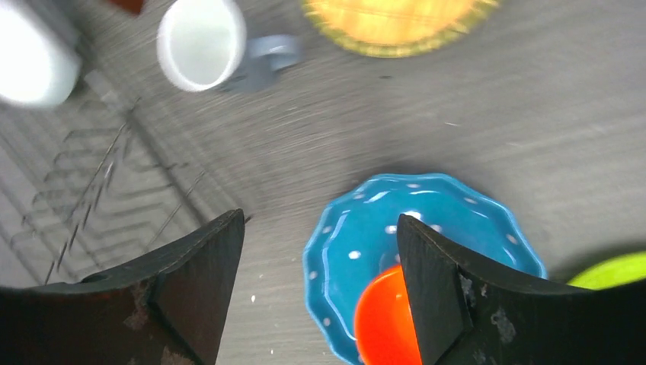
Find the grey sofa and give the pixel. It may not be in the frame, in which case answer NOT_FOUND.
NOT_FOUND
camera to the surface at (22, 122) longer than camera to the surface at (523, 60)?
yes
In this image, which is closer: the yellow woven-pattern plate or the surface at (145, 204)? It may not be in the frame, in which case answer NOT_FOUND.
the yellow woven-pattern plate
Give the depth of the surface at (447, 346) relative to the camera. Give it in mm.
~91 millimeters
